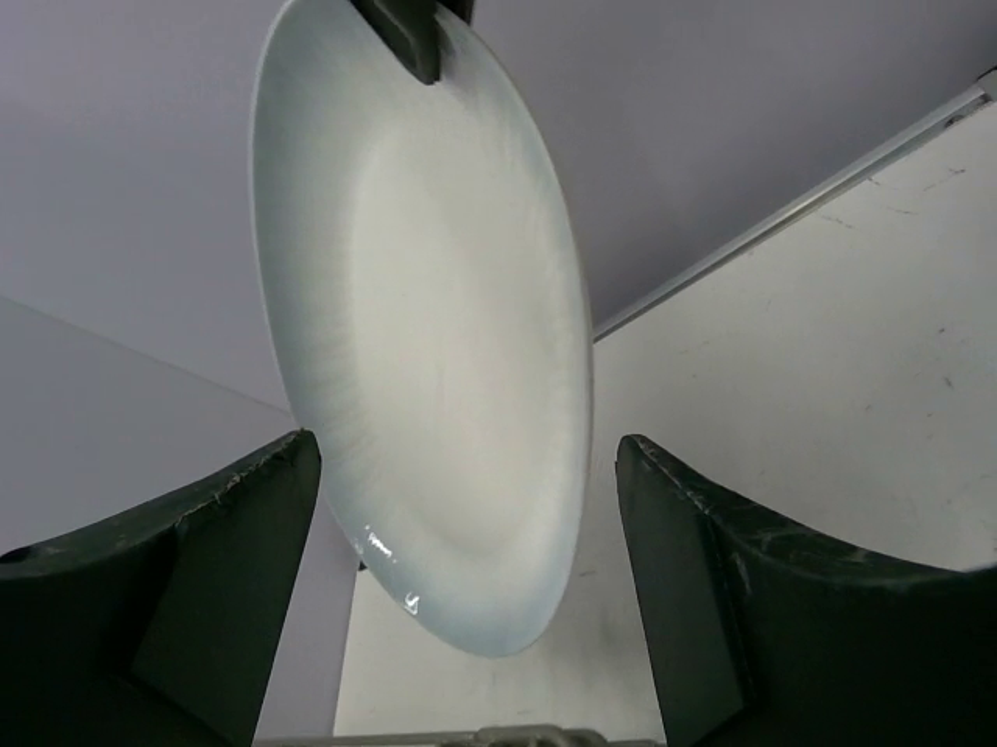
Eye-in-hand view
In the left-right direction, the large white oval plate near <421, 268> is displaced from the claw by 24 mm to the left.
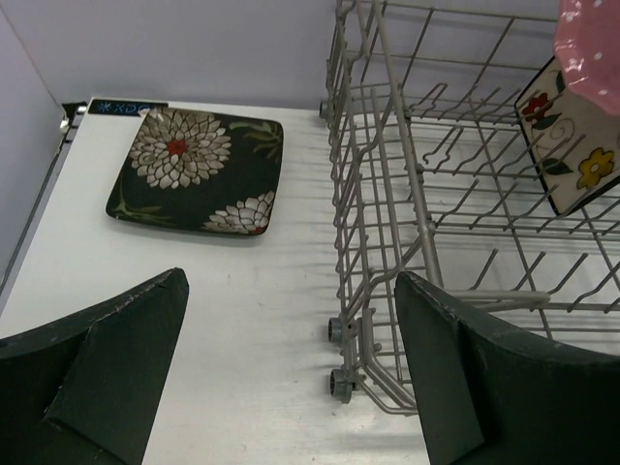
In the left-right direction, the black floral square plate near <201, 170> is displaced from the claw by 130 mm to the left.
